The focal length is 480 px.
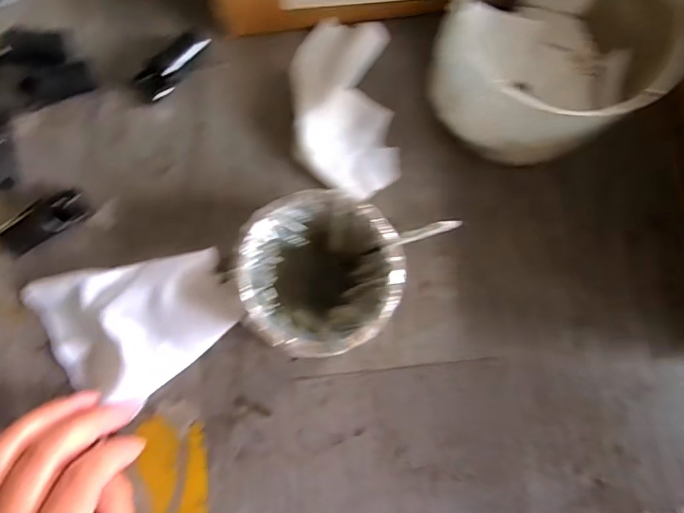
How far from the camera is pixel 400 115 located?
314 mm

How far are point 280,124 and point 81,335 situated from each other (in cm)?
17.9

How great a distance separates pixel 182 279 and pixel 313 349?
0.088 m

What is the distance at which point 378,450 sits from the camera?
11.09 inches

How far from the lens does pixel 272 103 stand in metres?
0.311

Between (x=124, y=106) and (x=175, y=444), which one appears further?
(x=124, y=106)

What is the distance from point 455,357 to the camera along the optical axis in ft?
0.975

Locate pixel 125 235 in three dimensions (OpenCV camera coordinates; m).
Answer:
(-0.138, -0.014, 0.292)

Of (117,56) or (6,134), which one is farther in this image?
(117,56)

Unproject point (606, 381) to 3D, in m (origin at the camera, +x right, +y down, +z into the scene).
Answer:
(0.155, 0.073, 0.299)

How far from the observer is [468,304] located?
303mm

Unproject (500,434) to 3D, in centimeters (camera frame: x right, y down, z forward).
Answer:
(9.1, 10.3, 29.0)

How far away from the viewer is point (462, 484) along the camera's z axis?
28.4 cm

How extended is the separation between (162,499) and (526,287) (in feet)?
0.814

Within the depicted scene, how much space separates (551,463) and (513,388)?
45 millimetres

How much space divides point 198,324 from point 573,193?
0.815 feet

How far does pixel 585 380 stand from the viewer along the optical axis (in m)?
0.299

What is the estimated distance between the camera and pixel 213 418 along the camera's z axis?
0.278 meters

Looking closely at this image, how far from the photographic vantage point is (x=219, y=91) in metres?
0.309

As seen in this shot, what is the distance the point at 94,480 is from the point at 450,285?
22.1 cm

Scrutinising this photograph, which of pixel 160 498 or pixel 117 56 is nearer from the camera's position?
pixel 160 498
